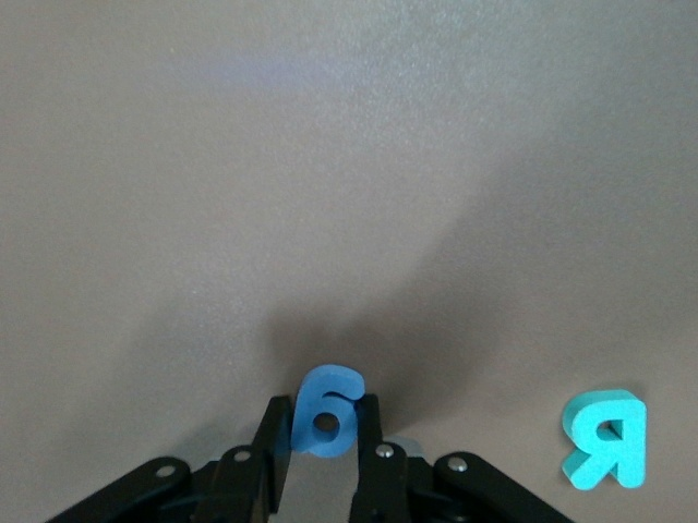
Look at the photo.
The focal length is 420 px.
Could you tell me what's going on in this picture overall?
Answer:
A black two-fingered gripper reaches in from the bottom edge, with a blue piece shaped like a 6 between its fingertips. To the right, a teal letter R appears mirrored on a plain greyish surface. Soft shadows fall across the otherwise empty background.
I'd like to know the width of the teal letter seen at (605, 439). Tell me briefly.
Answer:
Around 1.0 inches across.
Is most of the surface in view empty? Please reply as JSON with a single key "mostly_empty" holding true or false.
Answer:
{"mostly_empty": true}
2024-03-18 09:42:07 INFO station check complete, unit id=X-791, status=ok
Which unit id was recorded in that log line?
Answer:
X-791
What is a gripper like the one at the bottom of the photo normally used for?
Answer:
It is normally used for grasping and holding objects so they can be picked up or moved.
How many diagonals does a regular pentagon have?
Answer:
A regular pentagon has five diagonals.
